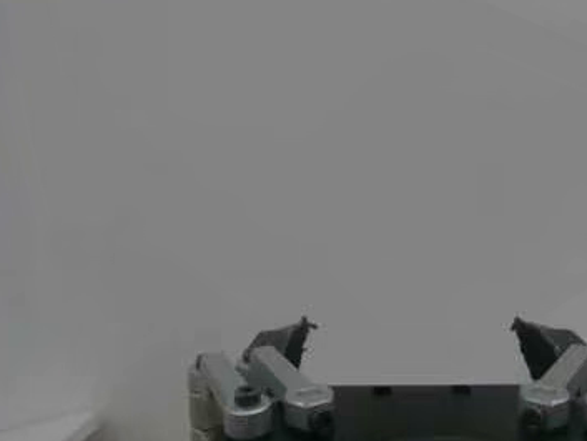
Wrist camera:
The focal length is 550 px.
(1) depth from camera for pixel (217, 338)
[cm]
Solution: 67 cm
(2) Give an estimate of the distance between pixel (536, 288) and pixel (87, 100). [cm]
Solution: 56 cm
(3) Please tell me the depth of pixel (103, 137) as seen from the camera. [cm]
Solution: 66 cm
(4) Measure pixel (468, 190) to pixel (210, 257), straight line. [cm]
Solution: 31 cm
